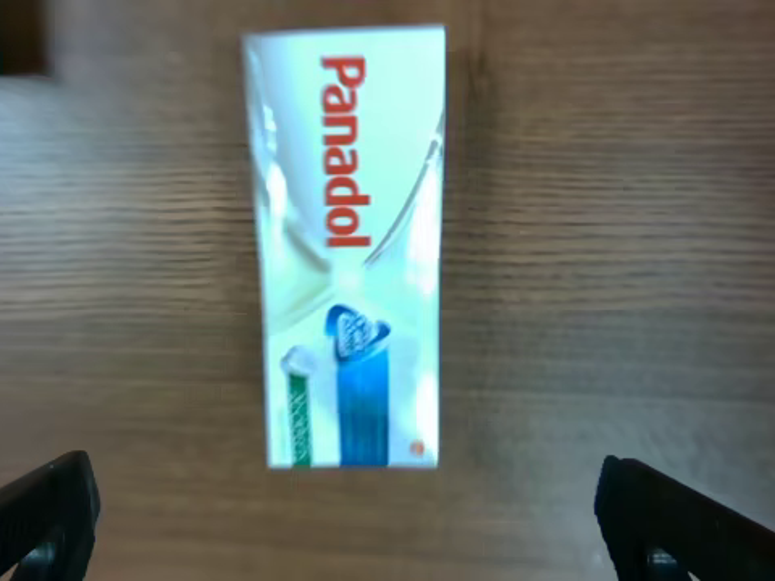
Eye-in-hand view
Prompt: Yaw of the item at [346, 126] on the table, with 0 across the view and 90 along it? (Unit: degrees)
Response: 90

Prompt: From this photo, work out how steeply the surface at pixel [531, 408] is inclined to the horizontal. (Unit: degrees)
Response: 0

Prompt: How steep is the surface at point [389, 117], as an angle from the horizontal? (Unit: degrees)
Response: 3

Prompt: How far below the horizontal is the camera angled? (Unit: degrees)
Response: 76

